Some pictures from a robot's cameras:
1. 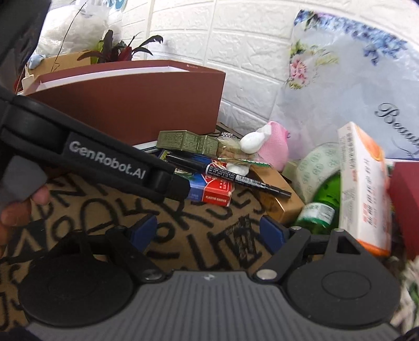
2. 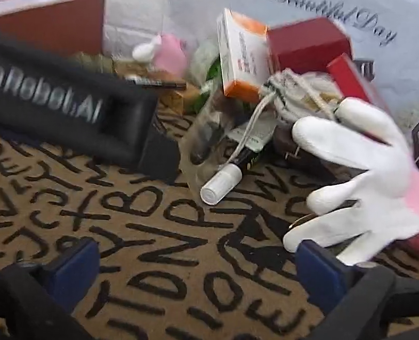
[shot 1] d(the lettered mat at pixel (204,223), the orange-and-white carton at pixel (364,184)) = 146 mm
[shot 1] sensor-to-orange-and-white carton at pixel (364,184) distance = 119 mm
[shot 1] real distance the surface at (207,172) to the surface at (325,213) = 125 mm
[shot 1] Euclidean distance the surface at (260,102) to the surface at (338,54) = 174 mm
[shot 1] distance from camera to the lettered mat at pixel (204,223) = 180 mm
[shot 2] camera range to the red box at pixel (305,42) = 333 mm
